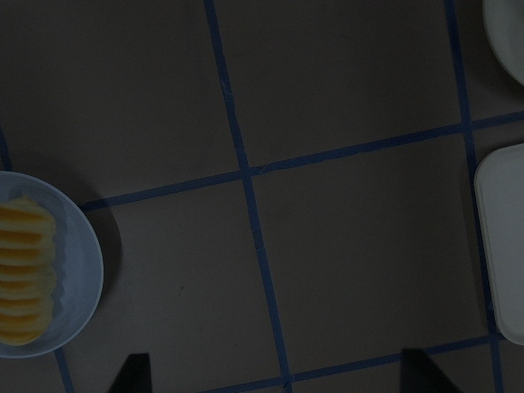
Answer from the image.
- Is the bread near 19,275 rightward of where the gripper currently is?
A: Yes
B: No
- B
